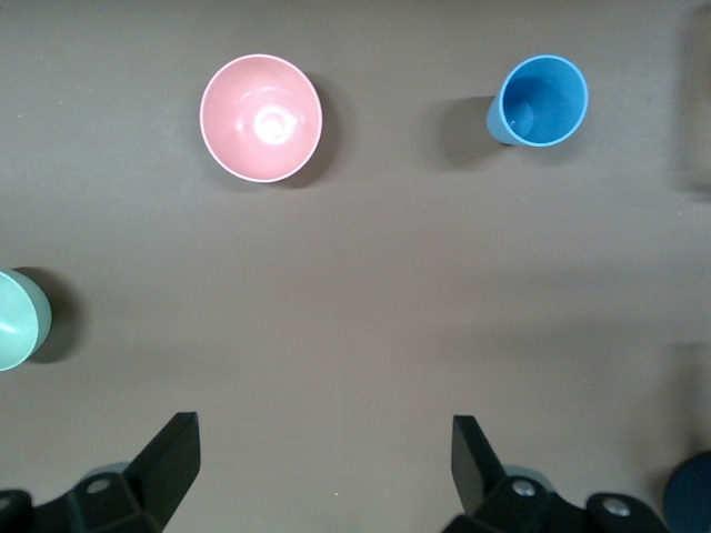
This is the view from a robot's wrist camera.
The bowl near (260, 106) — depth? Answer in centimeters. About 51.4cm.
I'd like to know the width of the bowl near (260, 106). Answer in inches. About 5.3in.
